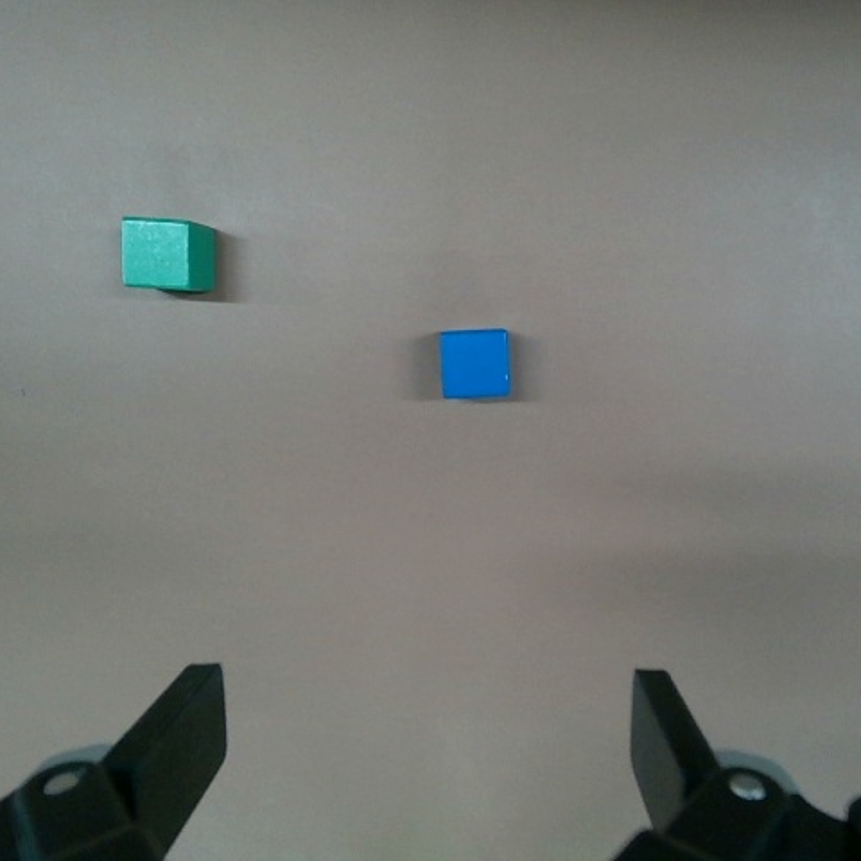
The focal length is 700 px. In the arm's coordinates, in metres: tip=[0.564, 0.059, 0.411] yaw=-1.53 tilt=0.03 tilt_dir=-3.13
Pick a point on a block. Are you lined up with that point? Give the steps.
Block: pixel (167, 252)
Where the gripper would land: (463, 432)
Gap right in the image: about -0.210 m
Gap up in the image: about 0.142 m
Image right, in the arm's axes = (cos(yaw), sin(yaw)) = (cos(-1.53), sin(-1.53)) = (0.041, -0.999)
Image up, in the arm's axes = (-sin(yaw), cos(yaw)) = (0.999, 0.041)
Move = gap right * image right + gap up * image up = -0.210 * (0.041, -0.999) + 0.142 * (0.999, 0.041) = (0.133, 0.216) m
Target = tip + move = (0.564, 0.059) + (0.133, 0.216) = (0.697, 0.275) m
Length of the move = sqrt(0.133^2 + 0.216^2) = 0.254 m
Lined up (within 0.02 m)? 0.254 >= 0.02, so no
